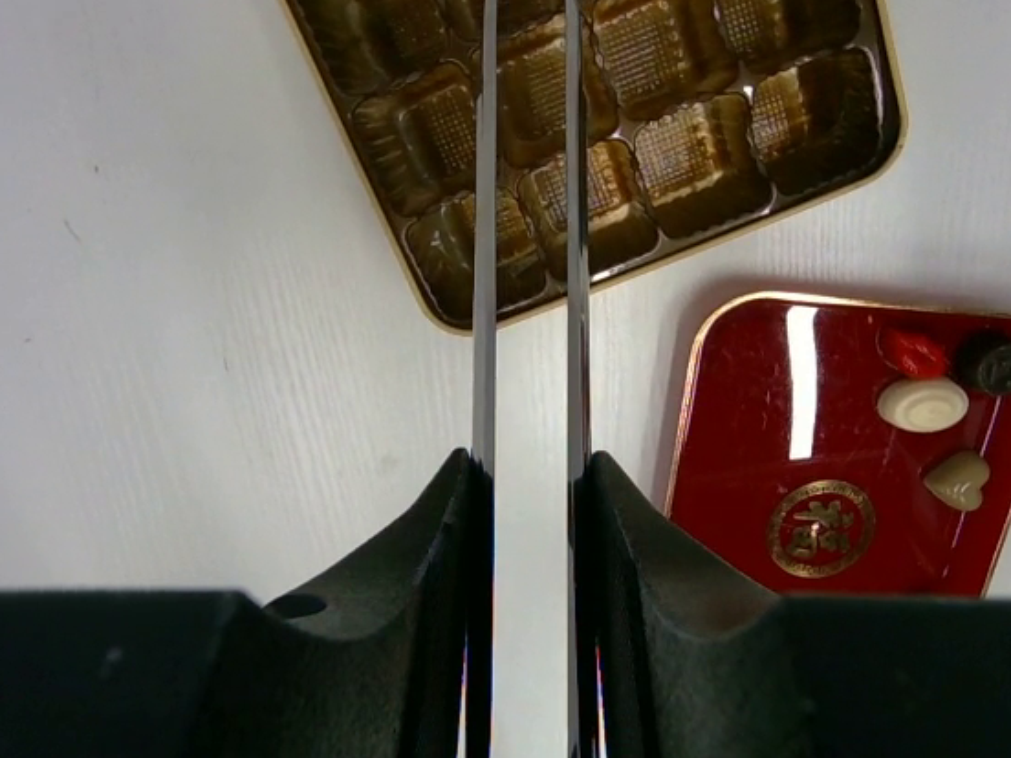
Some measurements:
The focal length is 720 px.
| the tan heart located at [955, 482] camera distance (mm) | 340 |
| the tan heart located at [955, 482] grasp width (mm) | 26 |
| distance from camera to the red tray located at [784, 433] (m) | 0.338 |
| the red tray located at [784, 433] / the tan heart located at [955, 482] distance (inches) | 3.4 |
